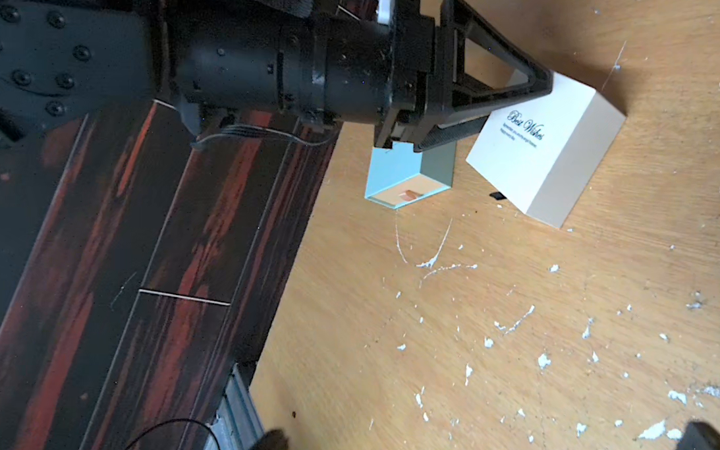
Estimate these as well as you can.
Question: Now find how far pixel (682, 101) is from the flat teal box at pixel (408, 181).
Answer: Roughly 0.226 m in a straight line.

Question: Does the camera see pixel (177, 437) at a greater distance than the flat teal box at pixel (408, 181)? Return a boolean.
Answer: true

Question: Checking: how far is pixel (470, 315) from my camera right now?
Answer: About 0.315 m.

